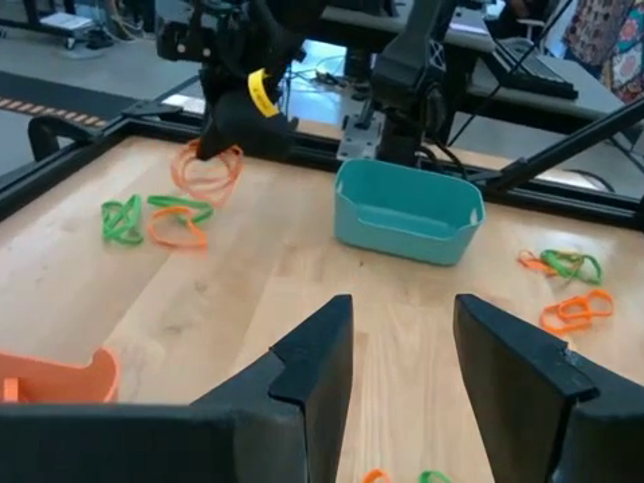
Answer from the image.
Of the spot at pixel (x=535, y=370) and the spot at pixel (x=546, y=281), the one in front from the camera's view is the spot at pixel (x=535, y=370).
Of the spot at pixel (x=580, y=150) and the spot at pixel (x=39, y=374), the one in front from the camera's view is the spot at pixel (x=39, y=374).
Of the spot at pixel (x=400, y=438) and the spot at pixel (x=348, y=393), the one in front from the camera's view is the spot at pixel (x=348, y=393).
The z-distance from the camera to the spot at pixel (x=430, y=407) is 304mm.
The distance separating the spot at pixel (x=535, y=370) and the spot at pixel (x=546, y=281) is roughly 432mm.
